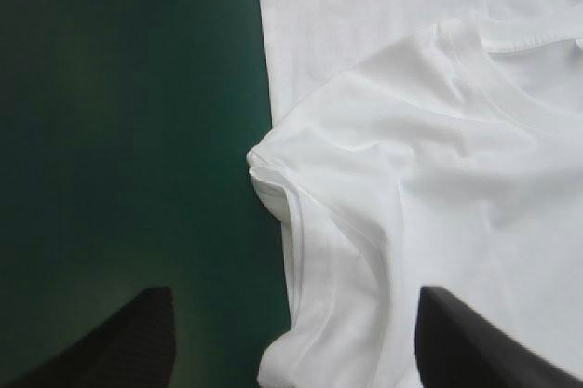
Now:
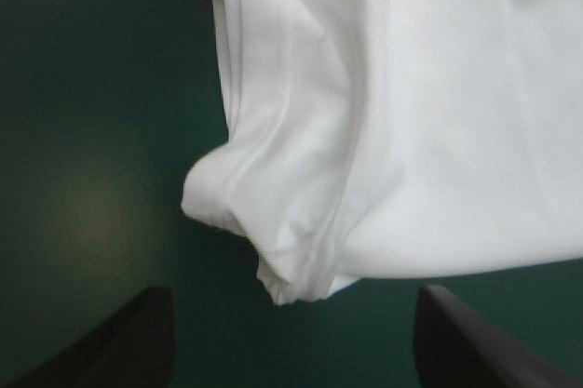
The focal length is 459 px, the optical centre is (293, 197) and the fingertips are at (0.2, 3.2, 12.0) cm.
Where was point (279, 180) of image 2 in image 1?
[329, 361]
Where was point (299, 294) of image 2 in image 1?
out of view
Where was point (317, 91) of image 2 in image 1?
[354, 293]
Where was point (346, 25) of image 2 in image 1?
[374, 248]
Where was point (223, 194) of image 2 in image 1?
[288, 371]
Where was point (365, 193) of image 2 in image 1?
[391, 373]
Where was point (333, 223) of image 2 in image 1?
out of view
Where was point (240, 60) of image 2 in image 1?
[301, 271]
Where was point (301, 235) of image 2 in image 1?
out of view
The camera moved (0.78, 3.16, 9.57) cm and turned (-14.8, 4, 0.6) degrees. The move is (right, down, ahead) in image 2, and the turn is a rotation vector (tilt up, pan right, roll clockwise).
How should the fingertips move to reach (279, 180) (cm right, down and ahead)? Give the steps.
Match in image 1: (329, 361)
Lens distortion: small
With the camera's turn undone = (329, 361) rotated by (14.8, -4, -0.6) degrees = (297, 236)
Shift in y = 236 - 180 = 56 px
Pixels from centre = 236 - 197 = 39 px
Depth = (focal length · move down - pixels from centre · move ahead) / shift = (459 · 3.16 - 39 · 9.57) / 56 = (1450.44 - 373.23) / 56 = 1077.21 / 56 = 19.2 cm
Right of the camera = (x - centre x) · depth / focal length = (279 - 293) · 19.2 / 459 = -0.6 cm
Down from the camera = (y - centre y) · depth / focal length = (180 - 197) · 19.2 / 459 = -0.7 cm
From the fingertips = (right, down, depth) - fingertips = (-0.6, -0.7, 19.2) - (0.2, 3.2, 12.0) = (-0.8, -3.9, 7.2) cm
Would closing now pinch that exact spot? no
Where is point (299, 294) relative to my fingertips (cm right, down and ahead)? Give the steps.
Match in image 1: out of view, so can't triangulate
Depth by eye ≈ 20.1 cm
Right of the camera = (x - centre x) · depth / focal length = (299 - 293) · 20.1 / 459 = 0.3 cm
Down from the camera = (y - centre y) · depth / focal length = (294 - 197) · 20.1 / 459 = 4.2 cm
From the fingertips = (right, down, depth) - fingertips = (0.3, 4.2, 20.1) - (0.2, 3.2, 12.0) = (0.1, 1.0, 8.1) cm
Would closing now pinch that exact spot? no
